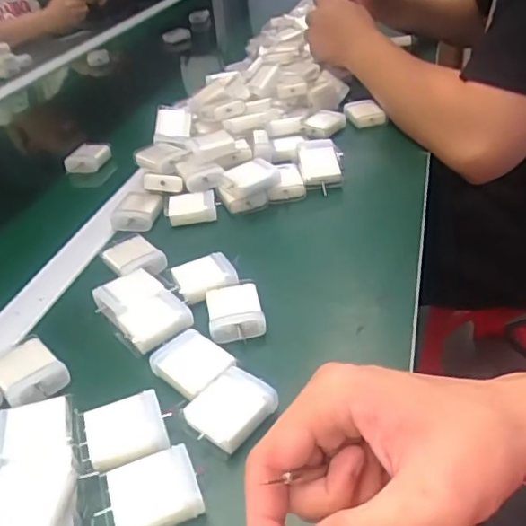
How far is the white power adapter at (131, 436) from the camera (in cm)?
35.0
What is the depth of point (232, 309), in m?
0.426
